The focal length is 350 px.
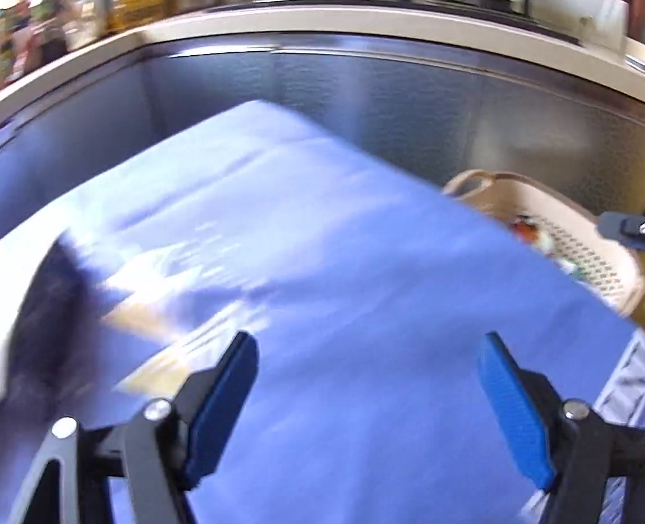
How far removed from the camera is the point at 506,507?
12.5 cm

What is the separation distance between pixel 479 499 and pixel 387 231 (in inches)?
6.93

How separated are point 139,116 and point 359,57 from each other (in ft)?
1.868

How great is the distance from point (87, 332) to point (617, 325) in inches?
14.03

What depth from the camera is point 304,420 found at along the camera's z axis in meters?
0.164

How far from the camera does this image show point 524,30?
40.7cm

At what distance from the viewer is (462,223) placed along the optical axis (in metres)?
0.242

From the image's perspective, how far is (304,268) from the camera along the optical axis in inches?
8.63

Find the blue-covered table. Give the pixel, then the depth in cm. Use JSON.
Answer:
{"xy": [360, 263], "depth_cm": 22.0}

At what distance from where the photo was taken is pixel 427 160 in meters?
0.598

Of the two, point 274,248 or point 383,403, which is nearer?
point 383,403

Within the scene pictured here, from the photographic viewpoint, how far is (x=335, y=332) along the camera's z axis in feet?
0.627

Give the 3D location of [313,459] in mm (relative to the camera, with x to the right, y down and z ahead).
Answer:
(-7, 94, 150)

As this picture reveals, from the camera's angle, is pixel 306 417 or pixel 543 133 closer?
pixel 306 417

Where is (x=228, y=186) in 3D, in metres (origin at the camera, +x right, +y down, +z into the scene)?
(-0.079, -0.062, 0.285)

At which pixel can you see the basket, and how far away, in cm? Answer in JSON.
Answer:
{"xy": [590, 257], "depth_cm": 41.8}

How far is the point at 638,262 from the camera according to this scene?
33.1 centimetres

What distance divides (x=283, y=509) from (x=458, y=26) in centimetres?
57.4

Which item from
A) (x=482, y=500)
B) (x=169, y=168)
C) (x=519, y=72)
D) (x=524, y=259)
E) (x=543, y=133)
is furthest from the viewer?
(x=543, y=133)
